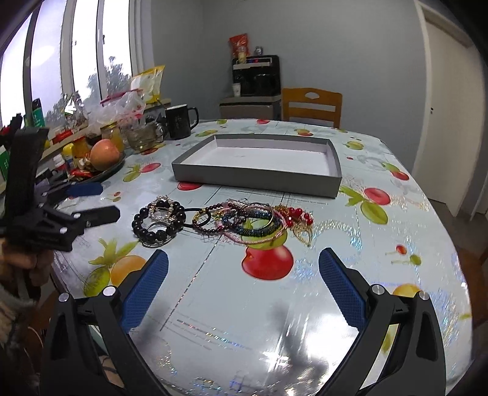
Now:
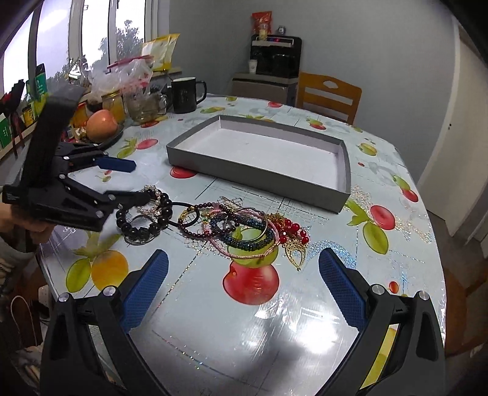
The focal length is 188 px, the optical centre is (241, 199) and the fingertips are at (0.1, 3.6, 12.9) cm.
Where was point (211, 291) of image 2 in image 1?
[230, 275]
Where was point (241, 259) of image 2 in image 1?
[255, 244]
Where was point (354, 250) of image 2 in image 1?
[356, 224]
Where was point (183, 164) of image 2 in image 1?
[188, 178]
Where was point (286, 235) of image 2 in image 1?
[292, 219]
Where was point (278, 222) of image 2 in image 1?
[282, 210]
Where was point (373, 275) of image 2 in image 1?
[379, 243]
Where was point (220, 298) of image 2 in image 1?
[240, 279]
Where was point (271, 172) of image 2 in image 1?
[269, 170]
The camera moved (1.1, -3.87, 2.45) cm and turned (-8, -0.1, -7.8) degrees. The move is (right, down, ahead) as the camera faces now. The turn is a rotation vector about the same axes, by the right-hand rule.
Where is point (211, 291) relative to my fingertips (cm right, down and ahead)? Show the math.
In image 1: (230, 275)
Lens distortion: too large to triangulate
Estimated depth ≈ 16.0 cm
Right of the camera ≈ -2.8 cm
Down from the camera ≈ 8.6 cm
Offset = (right, down, depth) − fingertips = (-2.8, 8.6, 16.0) − (0.1, 3.6, 12.9) = (-2.9, 5.0, 3.1) cm
Between the fingers? no
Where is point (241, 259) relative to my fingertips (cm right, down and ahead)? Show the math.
In image 1: (255, 244)
Lens distortion: small
With the camera's turn undone = (255, 244) rotated by (8, 0.1, 7.8) degrees = (251, 219)
Disparity in y = 219 − 259 = -40 px
Pixels from centre = 219 − 199 = 20 px
Depth = (focal length × move down − pixels from centre × move ahead) ÷ disparity = (188 × (-3.87) − 20 × 2.45) ÷ (-40) = (-727.56 − 49) ÷ (-40) = -776.56 ÷ (-40) = 19.4 cm
Right of the camera ≈ -0.1 cm
Down from the camera ≈ 6.4 cm
Offset = (right, down, depth) − fingertips = (-0.1, 6.4, 19.4) − (0.1, 3.6, 12.9) = (-0.2, 2.8, 6.5) cm
Between the fingers? no
